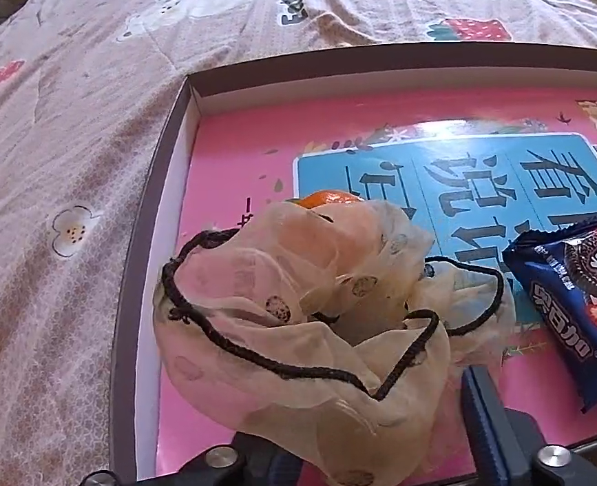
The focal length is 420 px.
1. Tell me the distance from the viewpoint to the surface at (x=286, y=471). In centimetres, please. Use a full sentence.
Relative to the camera, the surface at (x=286, y=471) sits at a depth of 8.4 centimetres.
2. Which lies at a shorter distance from the camera: the surface at (x=419, y=137) or the surface at (x=157, y=373)? Use a full sentence.
Weighing the surface at (x=419, y=137) against the surface at (x=157, y=373) for camera distance, the nearer is the surface at (x=157, y=373).
3. Tell me the distance between the surface at (x=419, y=137) and the surface at (x=531, y=300). In centimetres, please. Use a full sentence.
Between the surface at (x=419, y=137) and the surface at (x=531, y=300), the distance is 10.9 centimetres.
